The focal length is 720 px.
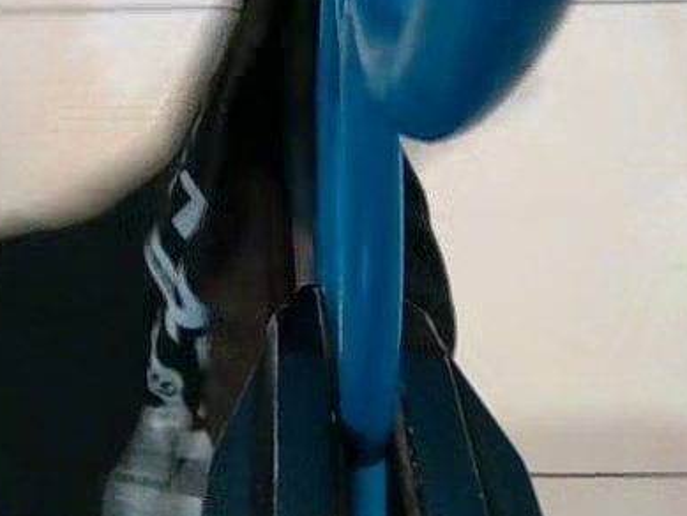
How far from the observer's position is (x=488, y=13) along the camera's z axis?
0.172 feet

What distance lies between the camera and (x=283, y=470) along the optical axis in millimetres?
72

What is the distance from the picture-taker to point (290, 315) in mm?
91

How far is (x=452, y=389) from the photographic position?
3.06 inches

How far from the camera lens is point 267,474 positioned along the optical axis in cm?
7.1

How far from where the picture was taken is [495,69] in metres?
0.05

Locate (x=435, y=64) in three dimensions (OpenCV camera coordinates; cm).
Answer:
(0.7, -1.5, 5.5)

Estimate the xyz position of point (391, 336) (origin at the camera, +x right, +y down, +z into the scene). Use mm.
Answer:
(5, 8, 73)

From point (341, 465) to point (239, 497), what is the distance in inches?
0.44

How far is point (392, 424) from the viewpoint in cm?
7.7

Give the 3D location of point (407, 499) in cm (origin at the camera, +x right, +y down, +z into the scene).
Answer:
(0.6, 2.3, 7.1)

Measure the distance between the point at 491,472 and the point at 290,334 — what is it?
1.13 inches

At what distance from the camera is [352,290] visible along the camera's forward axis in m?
0.07

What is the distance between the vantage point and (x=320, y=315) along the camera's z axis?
89 millimetres
